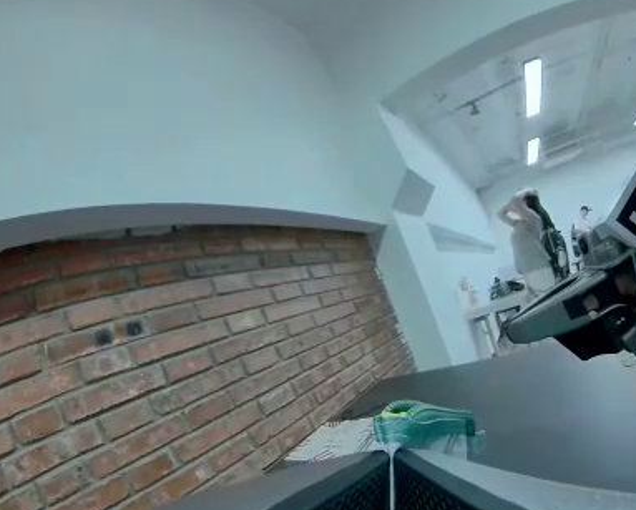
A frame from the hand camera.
nearer the camera, pixel x=445, y=127 or pixel x=198, y=155: pixel x=198, y=155
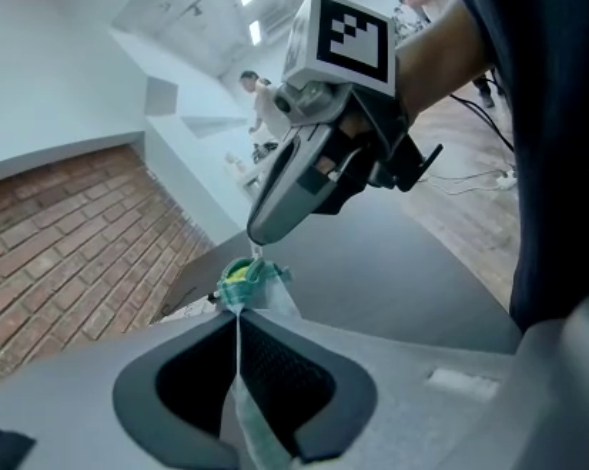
nearer the camera, pixel x=73, y=244 or the thin teal fabric at x=244, y=282: the thin teal fabric at x=244, y=282
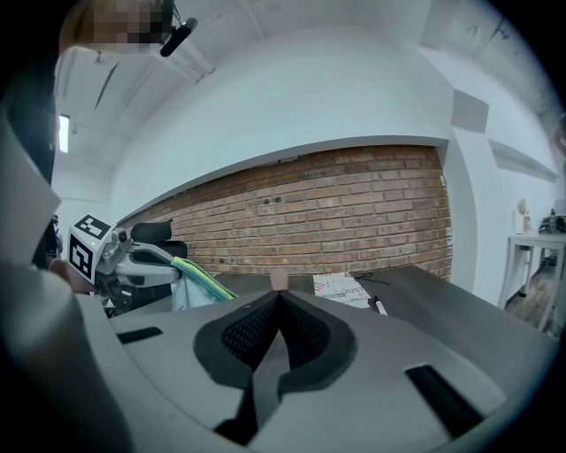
nearer the camera, pixel x=285, y=218 or the pouch at x=196, y=280: the pouch at x=196, y=280
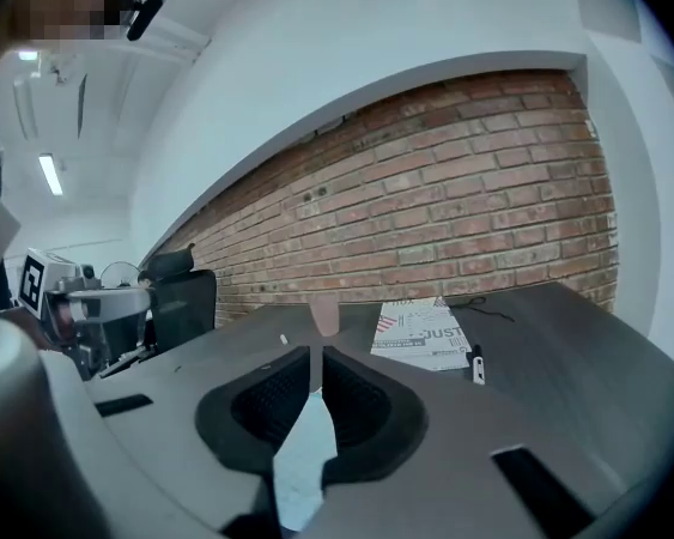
nearer the camera, pixel x=378, y=256 or the pink cup at x=325, y=318: the pink cup at x=325, y=318
